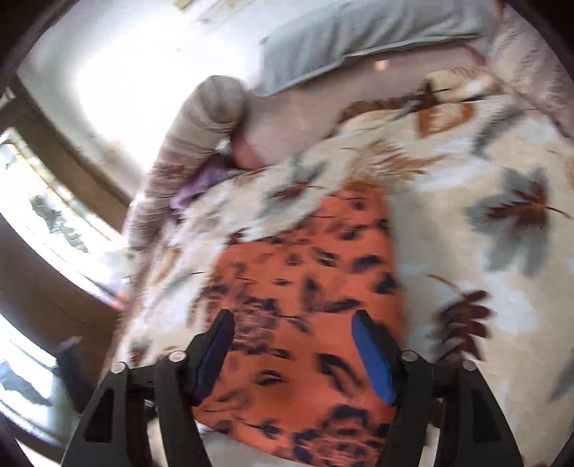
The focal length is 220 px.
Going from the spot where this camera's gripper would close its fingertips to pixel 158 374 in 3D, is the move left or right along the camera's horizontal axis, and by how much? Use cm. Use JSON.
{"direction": "left", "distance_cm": 4.9}

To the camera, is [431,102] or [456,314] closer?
[456,314]

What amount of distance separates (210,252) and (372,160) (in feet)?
1.190

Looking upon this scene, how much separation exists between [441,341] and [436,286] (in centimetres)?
5.4

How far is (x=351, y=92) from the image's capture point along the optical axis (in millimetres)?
370

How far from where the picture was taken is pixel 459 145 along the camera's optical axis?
0.230m

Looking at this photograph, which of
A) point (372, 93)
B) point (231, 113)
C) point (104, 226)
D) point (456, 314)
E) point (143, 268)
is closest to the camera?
point (456, 314)

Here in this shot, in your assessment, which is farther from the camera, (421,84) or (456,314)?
(421,84)

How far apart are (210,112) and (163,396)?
1.595 feet

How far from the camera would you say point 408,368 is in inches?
2.54

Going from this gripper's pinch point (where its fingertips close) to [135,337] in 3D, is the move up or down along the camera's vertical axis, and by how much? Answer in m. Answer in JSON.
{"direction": "down", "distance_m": 0.193}

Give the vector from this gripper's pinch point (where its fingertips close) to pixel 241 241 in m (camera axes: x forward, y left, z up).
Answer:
(0.272, 0.093, 0.058)

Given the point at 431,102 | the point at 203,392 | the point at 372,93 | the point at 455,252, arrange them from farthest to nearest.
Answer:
the point at 372,93 > the point at 431,102 > the point at 455,252 > the point at 203,392

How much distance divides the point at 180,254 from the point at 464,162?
0.637 m

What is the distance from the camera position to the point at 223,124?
0.417m

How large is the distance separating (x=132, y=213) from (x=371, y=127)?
2.412 feet

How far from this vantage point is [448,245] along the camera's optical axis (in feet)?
0.609

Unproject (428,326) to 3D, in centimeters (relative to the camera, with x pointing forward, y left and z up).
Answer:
(16.0, -12.2, -6.6)

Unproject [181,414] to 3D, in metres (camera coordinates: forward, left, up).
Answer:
(0.045, 0.032, -0.047)

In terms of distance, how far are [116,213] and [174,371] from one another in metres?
1.312

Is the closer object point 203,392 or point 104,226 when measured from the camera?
point 203,392

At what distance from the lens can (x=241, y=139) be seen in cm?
52.6

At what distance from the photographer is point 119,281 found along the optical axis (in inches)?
36.06

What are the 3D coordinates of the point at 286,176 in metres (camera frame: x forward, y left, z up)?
(0.455, 0.010, 0.163)

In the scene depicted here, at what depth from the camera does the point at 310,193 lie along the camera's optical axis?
1.207 feet

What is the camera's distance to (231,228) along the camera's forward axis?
0.454 metres

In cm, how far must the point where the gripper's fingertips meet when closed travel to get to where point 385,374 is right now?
7.0
